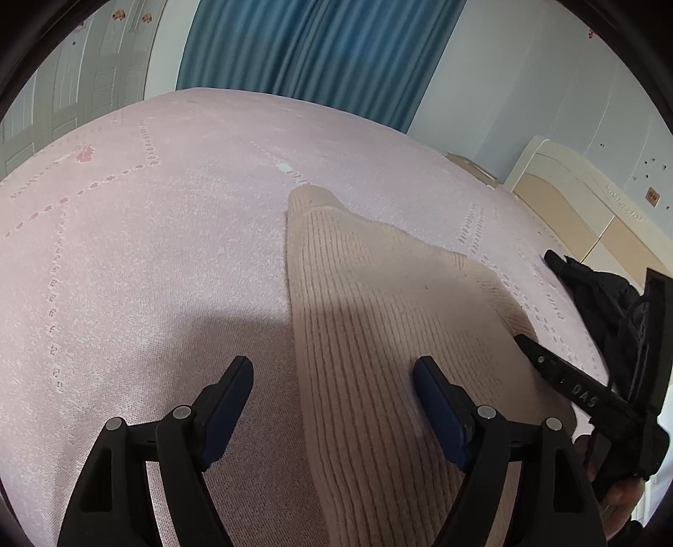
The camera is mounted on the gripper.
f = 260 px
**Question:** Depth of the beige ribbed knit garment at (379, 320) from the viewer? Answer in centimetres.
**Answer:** It's about 13.5cm away.

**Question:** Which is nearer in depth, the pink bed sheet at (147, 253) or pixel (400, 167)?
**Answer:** Closer: the pink bed sheet at (147, 253)

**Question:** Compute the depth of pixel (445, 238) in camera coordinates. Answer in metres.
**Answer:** Estimated at 0.363m.

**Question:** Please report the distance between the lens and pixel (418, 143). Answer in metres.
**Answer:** Depth: 1.134m.

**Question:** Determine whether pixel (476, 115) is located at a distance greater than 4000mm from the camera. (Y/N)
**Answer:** N

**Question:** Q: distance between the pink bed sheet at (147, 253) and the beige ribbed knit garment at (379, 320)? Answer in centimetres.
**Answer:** Best guess: 18.3cm.

